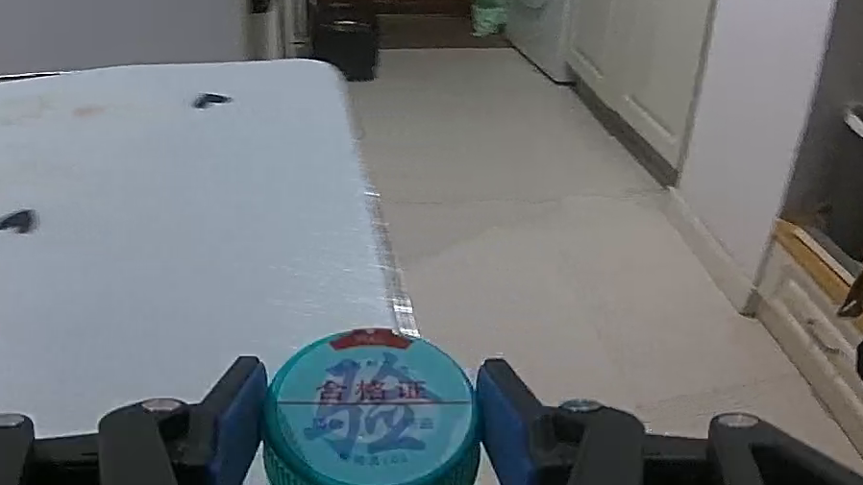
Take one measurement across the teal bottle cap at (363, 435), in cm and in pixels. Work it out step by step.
Real size ≈ 3.8 cm
Edges: (262, 435), (480, 435)
Size in pixels = 480 − 262 = 218 px
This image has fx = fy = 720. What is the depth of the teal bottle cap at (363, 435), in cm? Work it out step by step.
Distance from the camera = focal length × real size ÷ size in pixels = 720 × 3.8 ÷ 218 = 12.6 cm
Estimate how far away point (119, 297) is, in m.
0.33
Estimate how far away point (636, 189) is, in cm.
198.5
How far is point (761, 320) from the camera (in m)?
1.46
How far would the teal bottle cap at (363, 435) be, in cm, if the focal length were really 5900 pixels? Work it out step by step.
Distance from the camera = focal length × real size ÷ size in pixels = 5900 × 3.8 ÷ 218 = 102.8 cm
